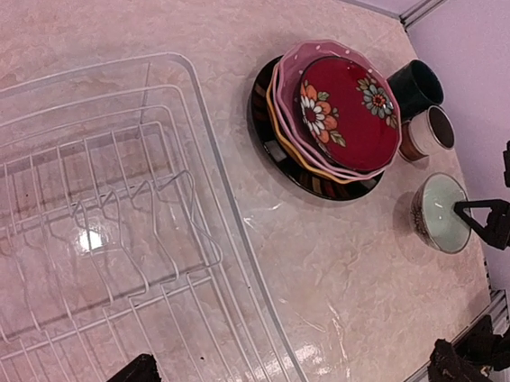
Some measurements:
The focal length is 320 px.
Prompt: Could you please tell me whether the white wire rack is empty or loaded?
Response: Empty

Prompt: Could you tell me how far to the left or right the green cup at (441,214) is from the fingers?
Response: Right by 233 mm

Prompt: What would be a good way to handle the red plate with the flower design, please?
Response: Grip its rim gently and keep it level

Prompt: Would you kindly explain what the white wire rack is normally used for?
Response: It is normally used to hold dishes while they drain and dry.

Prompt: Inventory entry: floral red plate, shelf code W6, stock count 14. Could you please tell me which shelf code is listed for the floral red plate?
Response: The shelf code listed for the floral red plate is W6.

